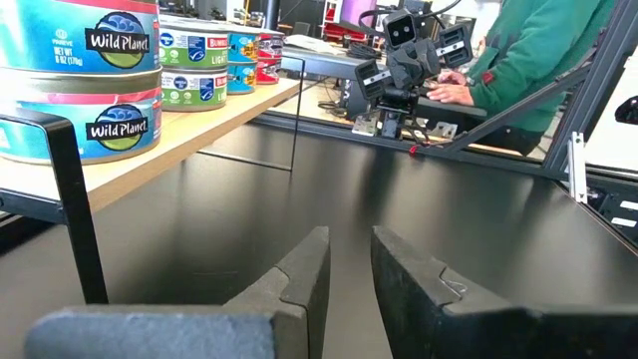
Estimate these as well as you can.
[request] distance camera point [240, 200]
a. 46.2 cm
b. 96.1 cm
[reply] a
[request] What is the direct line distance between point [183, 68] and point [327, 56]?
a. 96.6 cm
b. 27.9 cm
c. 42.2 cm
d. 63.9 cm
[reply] a
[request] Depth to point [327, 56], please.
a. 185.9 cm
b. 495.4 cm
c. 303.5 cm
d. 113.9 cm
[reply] d
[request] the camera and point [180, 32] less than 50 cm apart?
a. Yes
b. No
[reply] a
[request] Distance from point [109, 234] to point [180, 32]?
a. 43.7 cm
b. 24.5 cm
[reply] b
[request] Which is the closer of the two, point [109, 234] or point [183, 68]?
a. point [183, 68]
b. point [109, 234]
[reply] a
